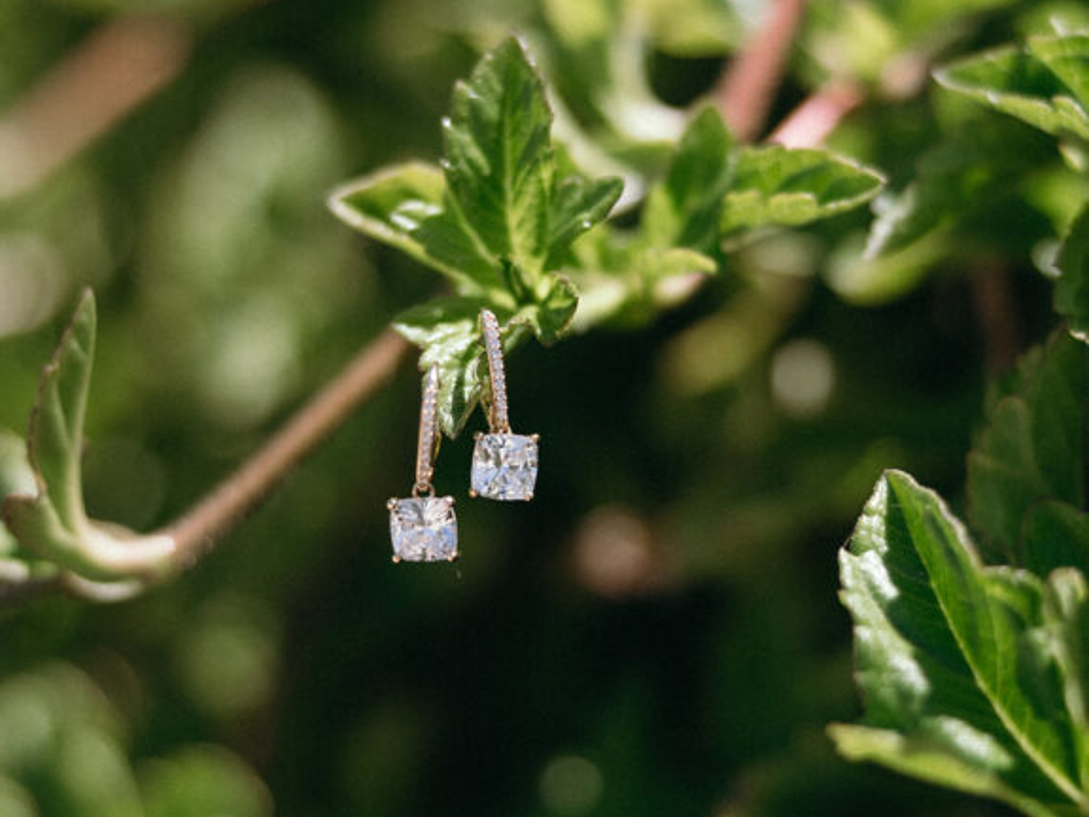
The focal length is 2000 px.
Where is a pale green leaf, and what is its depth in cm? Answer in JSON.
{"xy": [59, 477], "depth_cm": 19.7}
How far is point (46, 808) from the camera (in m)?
0.30
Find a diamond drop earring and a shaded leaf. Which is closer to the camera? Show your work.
Diamond drop earring: at (500, 443), depth ≈ 18.4 cm
Shaded leaf: at (392, 205), depth ≈ 20.7 cm
Depths: 18.4 < 20.7
Closer: diamond drop earring
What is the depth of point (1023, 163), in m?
0.21
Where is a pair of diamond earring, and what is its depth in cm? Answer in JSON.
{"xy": [486, 468], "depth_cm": 18.4}
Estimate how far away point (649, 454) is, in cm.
30.7
